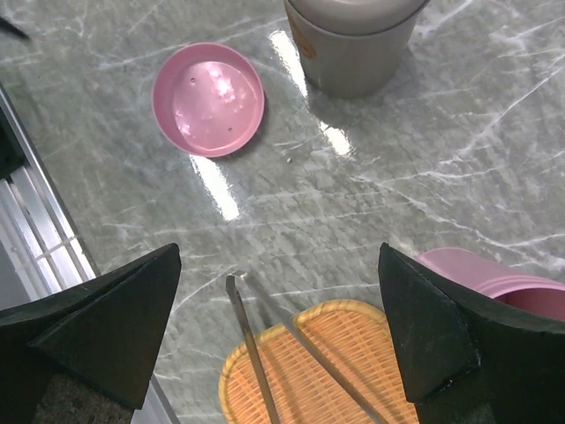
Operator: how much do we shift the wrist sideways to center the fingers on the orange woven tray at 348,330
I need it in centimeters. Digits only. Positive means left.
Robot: -6.4
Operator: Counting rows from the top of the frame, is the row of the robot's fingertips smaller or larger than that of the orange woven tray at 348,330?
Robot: smaller
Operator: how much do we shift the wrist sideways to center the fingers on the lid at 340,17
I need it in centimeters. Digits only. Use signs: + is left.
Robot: -3.5
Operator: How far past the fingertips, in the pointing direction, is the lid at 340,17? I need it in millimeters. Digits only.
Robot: 140
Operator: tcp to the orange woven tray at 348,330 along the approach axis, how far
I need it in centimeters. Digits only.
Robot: 4.8
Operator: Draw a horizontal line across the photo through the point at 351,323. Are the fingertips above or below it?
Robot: above
